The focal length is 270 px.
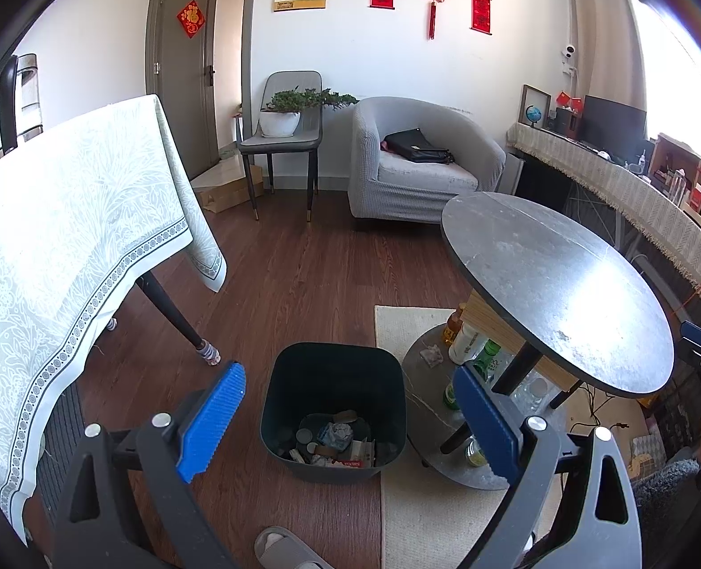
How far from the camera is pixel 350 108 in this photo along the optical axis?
4.624ft

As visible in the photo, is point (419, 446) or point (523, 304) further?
point (419, 446)

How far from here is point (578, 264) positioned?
1.034ft

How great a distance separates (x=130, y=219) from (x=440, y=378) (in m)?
0.700

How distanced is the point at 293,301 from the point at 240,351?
271 mm

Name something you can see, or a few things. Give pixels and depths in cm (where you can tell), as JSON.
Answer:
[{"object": "grey armchair", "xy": [421, 167], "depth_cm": 113.9}, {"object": "beige rug", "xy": [407, 327], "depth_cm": 89.4}, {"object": "crumpled scrap", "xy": [432, 353], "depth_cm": 65.6}, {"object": "round grey marble table", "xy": [555, 283], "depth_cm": 27.2}, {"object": "slipper", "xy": [287, 550]}, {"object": "plant", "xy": [283, 132], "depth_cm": 124.0}]

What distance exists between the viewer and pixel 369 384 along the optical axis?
54.6 centimetres

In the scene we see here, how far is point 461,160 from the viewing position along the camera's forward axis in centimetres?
123.3

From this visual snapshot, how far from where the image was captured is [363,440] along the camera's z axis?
1.924 ft

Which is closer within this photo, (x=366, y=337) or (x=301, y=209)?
(x=366, y=337)

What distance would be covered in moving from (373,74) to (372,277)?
1.252 m

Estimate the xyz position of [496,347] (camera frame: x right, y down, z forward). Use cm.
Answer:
(25.3, 10.8, 41.8)

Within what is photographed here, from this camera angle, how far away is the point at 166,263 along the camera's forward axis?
3.609 feet

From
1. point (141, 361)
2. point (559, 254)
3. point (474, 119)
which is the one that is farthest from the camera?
point (474, 119)

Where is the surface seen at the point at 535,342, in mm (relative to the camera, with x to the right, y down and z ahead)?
(172, 53, 208)

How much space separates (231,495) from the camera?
1.477 feet

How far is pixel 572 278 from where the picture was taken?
285mm

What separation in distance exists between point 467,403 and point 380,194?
1.158 meters
